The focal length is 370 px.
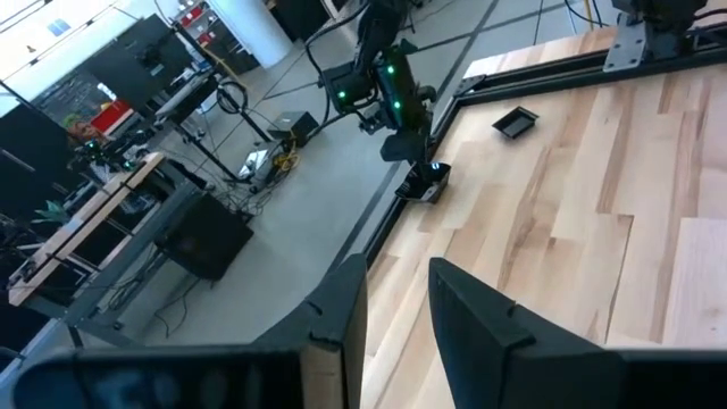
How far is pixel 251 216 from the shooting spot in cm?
309.4

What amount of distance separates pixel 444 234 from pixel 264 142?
3361 mm

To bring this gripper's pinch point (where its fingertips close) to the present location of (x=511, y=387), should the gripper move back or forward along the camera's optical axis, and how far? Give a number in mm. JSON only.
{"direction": "back", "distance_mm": 51}

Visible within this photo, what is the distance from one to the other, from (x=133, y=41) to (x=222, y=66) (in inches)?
25.73

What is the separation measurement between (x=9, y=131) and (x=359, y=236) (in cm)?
310.3

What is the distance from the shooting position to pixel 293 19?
536.1 cm

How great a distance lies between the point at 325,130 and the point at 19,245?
8.148ft

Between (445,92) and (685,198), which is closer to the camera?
(685,198)

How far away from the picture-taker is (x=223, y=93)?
10.652 ft

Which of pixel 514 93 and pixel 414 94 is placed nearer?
pixel 414 94

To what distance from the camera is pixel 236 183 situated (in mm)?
3504

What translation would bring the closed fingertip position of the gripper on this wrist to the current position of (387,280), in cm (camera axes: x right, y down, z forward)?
(2.4, 9.8, 49.1)

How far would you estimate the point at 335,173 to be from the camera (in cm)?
283.4

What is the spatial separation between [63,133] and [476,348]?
416.3 cm

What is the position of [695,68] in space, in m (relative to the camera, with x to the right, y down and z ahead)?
(0.480, -0.203, 0.532)

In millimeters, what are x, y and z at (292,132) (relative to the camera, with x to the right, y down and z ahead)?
(-690, -703, 3420)

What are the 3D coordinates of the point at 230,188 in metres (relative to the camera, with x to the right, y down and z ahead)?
(-1.296, -0.189, 3.482)

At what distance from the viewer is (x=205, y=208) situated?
2.608m

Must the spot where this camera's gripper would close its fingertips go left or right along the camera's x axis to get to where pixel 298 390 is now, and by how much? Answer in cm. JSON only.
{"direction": "left", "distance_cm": 1.7}

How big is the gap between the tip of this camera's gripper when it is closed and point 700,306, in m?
0.400

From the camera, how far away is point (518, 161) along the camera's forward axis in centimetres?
60.8

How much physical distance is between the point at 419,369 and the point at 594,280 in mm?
236

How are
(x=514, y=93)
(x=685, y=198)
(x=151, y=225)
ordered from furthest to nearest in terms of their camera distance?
(x=151, y=225) → (x=514, y=93) → (x=685, y=198)

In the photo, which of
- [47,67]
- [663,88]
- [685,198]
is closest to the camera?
[685,198]

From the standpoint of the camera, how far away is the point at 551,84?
67.0 centimetres

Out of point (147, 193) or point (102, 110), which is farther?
point (102, 110)

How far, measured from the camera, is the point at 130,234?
103.31 inches
